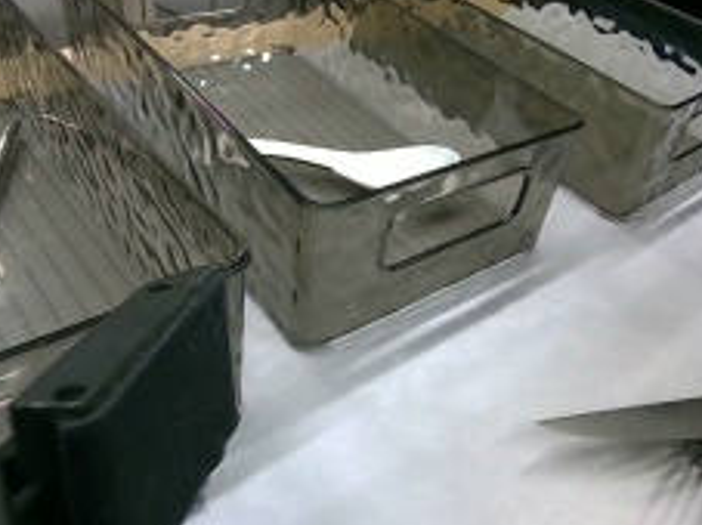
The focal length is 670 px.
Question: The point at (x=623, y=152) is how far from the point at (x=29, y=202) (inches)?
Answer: 11.9 inches.

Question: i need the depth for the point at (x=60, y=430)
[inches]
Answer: 2.6 inches.

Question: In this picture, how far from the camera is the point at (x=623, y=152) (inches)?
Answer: 14.0 inches.

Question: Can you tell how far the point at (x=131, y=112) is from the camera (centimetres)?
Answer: 35.5 centimetres.

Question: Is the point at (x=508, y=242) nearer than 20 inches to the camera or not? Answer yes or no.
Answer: Yes.

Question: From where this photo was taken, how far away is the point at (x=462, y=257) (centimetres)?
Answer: 30.8 centimetres.

